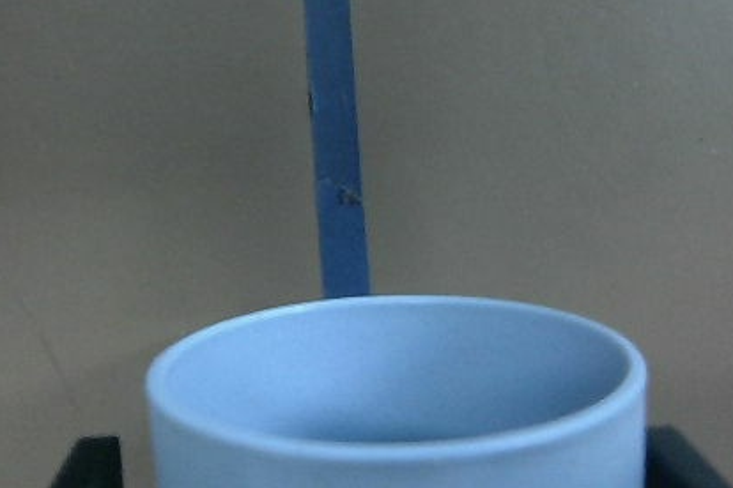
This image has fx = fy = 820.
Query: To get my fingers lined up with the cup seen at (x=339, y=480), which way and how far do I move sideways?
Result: Left by 0.007 metres
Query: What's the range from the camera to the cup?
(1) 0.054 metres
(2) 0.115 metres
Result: 2
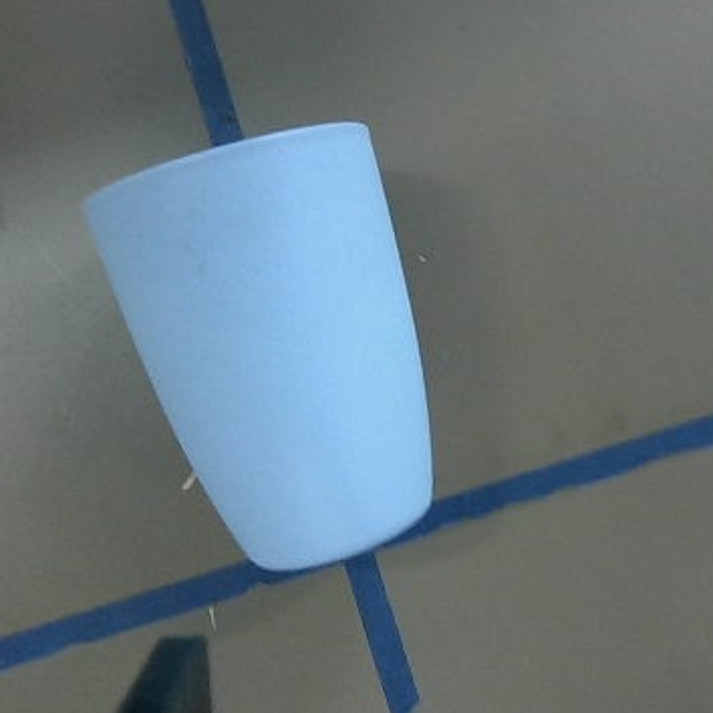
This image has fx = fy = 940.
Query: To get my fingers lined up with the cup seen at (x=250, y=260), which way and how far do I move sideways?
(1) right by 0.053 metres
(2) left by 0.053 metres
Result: 2
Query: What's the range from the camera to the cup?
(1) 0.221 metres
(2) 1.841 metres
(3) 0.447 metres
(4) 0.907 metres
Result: 1
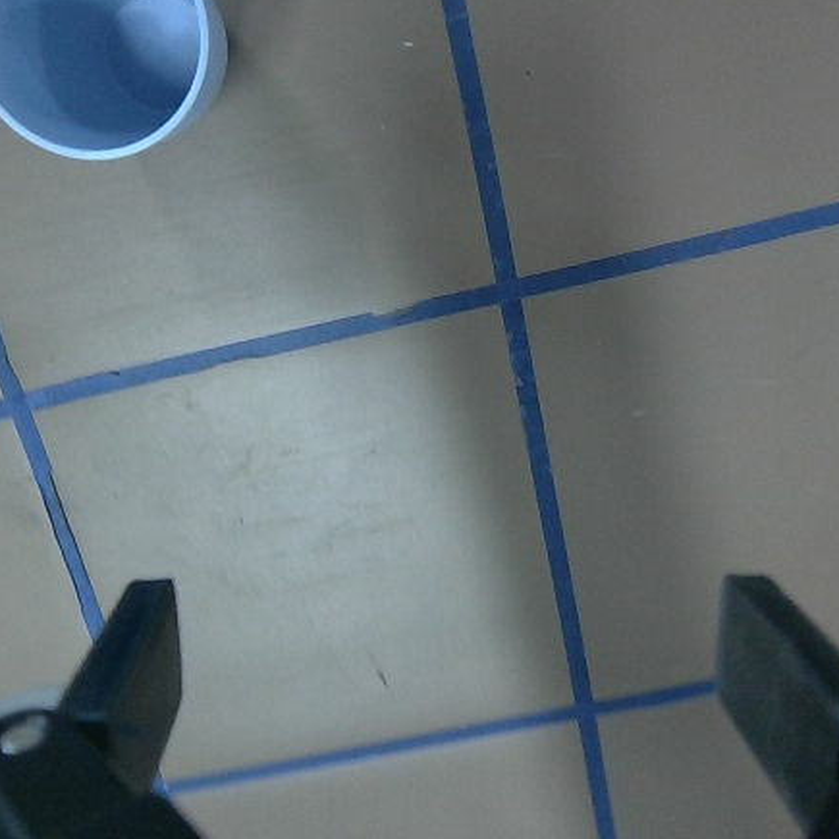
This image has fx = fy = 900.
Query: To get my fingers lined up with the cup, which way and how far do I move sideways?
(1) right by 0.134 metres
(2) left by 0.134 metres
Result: 2
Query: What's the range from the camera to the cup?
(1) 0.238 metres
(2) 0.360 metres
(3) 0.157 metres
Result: 2
